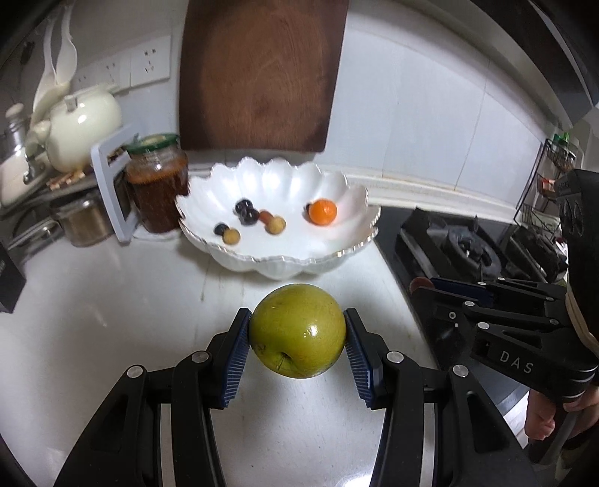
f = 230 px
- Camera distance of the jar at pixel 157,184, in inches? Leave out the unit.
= 10.5
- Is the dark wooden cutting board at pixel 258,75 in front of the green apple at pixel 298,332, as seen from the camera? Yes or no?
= no
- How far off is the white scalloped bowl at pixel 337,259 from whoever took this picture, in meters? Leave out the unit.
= 0.231
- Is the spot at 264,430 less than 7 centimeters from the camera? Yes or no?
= no
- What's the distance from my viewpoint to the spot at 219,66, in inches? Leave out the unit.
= 10.5
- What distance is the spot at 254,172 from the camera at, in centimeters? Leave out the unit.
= 40.5
